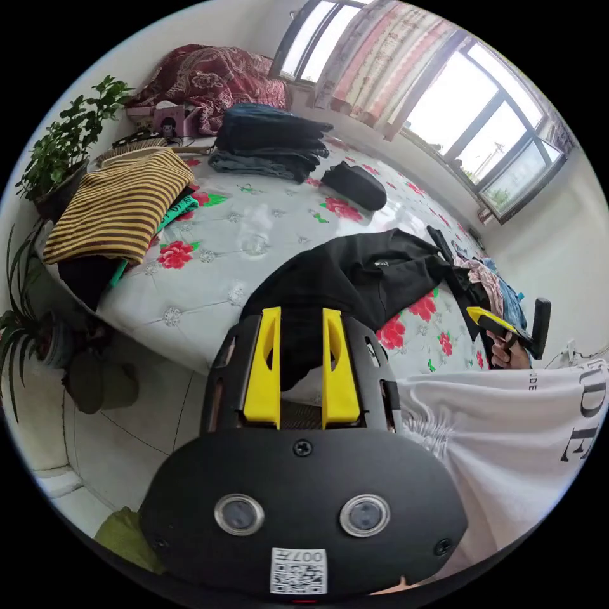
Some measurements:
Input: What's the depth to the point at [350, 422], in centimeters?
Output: 6.1 centimeters
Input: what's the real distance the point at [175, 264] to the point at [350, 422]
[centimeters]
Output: 38.6 centimeters
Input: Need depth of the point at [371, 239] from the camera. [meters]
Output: 0.516 meters
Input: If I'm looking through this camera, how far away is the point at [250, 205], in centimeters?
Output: 42.9 centimeters
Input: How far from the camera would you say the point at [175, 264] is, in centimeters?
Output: 29.2 centimeters
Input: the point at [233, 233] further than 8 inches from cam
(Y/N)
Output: Y
